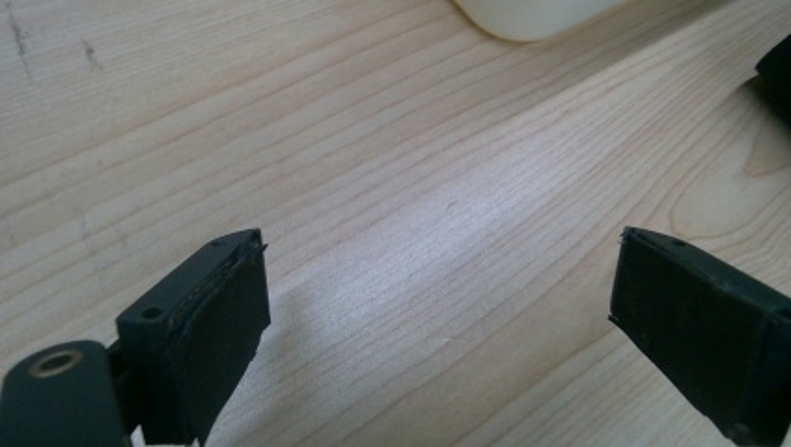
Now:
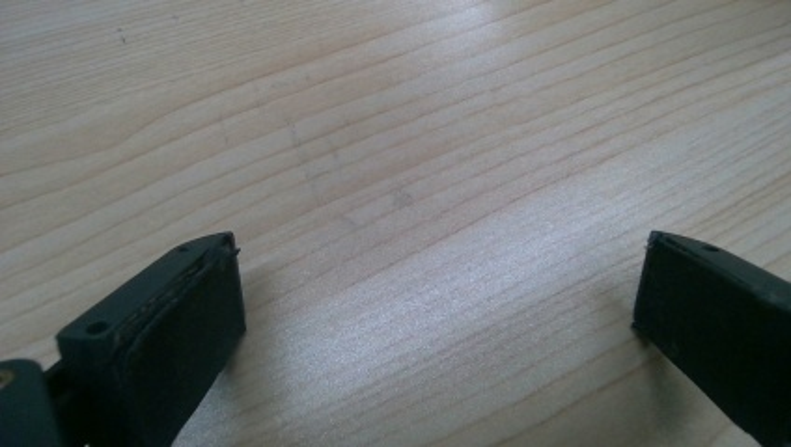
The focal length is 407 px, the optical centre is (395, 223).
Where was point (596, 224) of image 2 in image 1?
[359, 287]
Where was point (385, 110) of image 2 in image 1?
[175, 192]
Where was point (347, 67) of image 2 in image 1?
[140, 148]
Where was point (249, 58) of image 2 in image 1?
[37, 145]
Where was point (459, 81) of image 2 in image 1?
[249, 154]
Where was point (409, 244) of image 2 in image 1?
hidden
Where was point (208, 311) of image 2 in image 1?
on the gripper
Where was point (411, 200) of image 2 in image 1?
hidden
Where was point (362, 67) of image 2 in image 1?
[155, 147]
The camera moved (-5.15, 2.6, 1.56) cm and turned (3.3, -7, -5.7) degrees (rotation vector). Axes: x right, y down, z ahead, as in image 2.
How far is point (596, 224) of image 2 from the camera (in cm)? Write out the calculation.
Match in image 1: (359, 287)
Lens distortion: small
Corrected for the turn = (359, 287) rotated by (-3.3, 7, 5.7) degrees = (401, 309)
Parallax in x = 401 - 596 = -195 px
Pixels from centre = 401 - 395 = 6 px
Depth = (focal length * move right - pixels from centre * move ahead) / parallax = (407 * (-5.15) - 6 * 1.56) / (-195) = (-2096.05 - 9.36) / (-195) = -2105.41 / (-195) = 10.8 cm
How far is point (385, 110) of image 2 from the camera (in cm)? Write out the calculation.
Match in image 1: (175, 192)
Lens distortion: small
Corrected for the turn = (175, 192) rotated by (-3.3, 7, 5.7) degrees = (239, 199)
Parallax in x = 239 - 385 = -146 px
Pixels from centre = 239 - 395 = -156 px
Depth = (focal length * move right - pixels from centre * move ahead) / parallax = (407 * (-5.15) - (-156) * 1.56) / (-146) = (-2096.05 - (-243.36)) / (-146) = -1852.69 / (-146) = 12.7 cm
